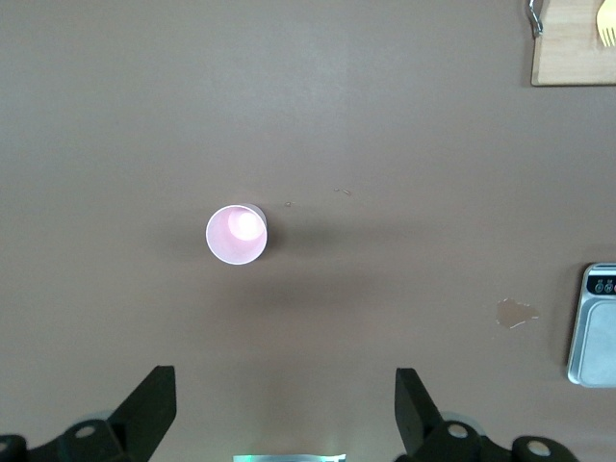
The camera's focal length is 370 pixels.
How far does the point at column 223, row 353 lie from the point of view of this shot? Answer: 59.7 cm
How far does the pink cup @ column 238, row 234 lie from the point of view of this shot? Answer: 55.0 cm
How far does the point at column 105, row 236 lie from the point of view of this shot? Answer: 54.8 cm
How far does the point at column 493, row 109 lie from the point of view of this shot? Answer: 51.4 cm
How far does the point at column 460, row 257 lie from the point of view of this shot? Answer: 56.4 cm
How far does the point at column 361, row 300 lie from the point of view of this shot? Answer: 57.9 cm
